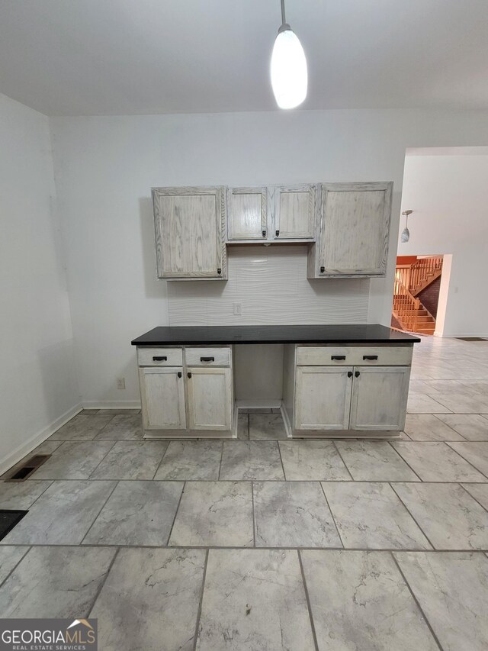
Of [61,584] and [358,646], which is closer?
[358,646]

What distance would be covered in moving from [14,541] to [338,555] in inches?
66.9

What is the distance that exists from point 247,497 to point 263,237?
190cm

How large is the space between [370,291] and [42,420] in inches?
128

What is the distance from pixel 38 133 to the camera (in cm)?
235

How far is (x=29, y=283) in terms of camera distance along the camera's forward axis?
225cm

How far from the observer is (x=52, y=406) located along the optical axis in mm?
2488

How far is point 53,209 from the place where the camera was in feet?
8.24

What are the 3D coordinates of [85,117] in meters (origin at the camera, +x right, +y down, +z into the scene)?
(-1.45, -1.91, 2.45)

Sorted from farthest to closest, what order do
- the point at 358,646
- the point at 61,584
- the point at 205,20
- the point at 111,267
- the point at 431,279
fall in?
the point at 431,279 > the point at 111,267 > the point at 205,20 > the point at 61,584 > the point at 358,646

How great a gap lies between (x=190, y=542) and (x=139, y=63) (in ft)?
9.76

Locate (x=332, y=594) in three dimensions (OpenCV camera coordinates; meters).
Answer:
(0.39, 1.17, 1.16)

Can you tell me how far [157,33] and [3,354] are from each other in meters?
2.39

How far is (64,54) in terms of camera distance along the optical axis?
1729 millimetres

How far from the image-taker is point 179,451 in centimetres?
215

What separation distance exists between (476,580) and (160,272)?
264 centimetres

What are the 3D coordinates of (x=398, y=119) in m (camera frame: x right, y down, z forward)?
(1.38, -1.84, 2.38)

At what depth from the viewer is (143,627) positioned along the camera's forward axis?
1.06 meters

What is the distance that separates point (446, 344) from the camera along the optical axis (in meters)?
5.70

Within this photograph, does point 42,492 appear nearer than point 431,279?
Yes

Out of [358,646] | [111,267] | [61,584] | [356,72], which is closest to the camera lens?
[358,646]

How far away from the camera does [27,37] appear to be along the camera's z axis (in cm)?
158
